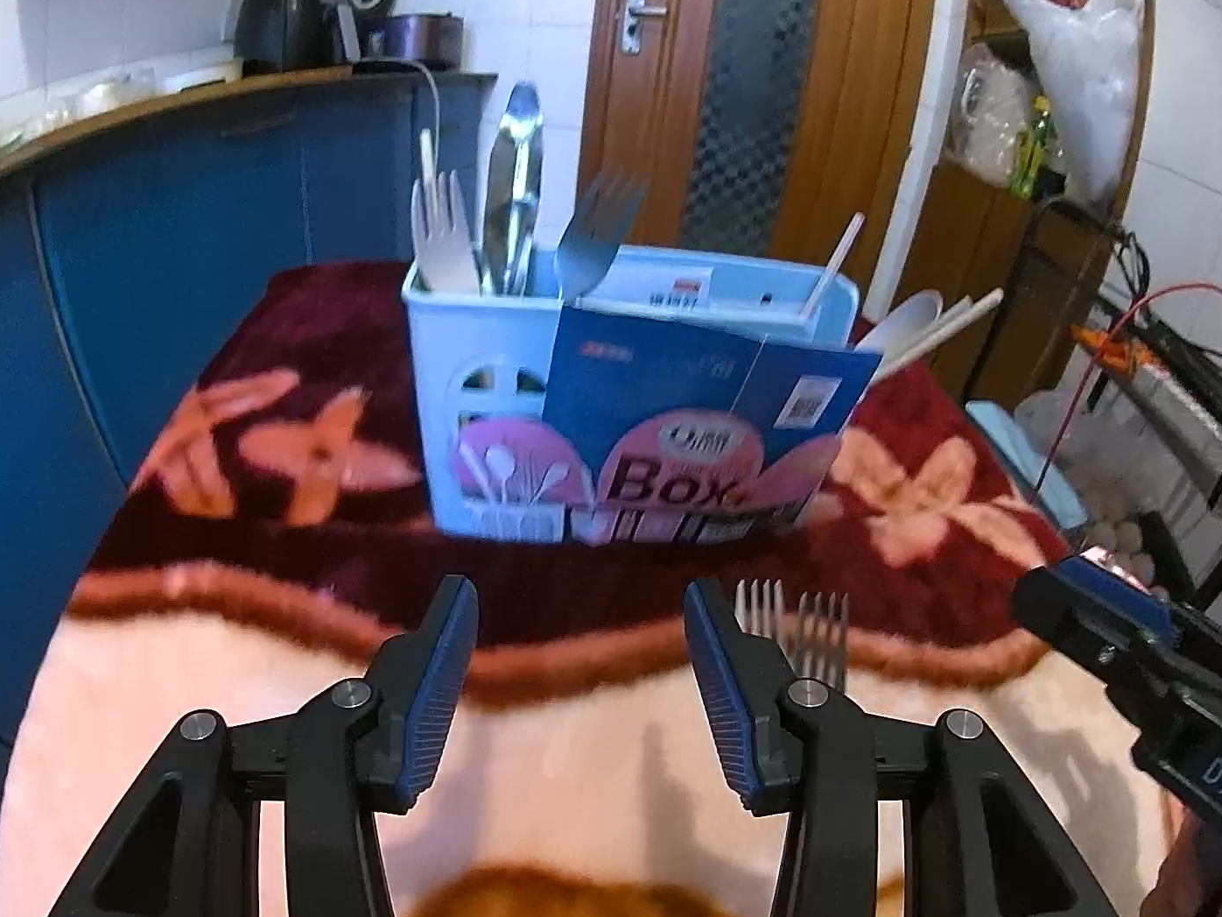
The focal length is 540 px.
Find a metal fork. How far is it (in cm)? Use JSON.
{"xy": [597, 236], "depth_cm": 21.3}
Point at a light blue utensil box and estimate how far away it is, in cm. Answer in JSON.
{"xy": [501, 404], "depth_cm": 19.2}
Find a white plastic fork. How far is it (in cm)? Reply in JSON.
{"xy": [442, 236], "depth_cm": 19.3}
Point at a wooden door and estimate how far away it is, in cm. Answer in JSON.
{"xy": [755, 52], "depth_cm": 104.0}
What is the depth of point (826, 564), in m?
0.23
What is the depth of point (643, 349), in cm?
16.6
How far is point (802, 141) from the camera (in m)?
1.16
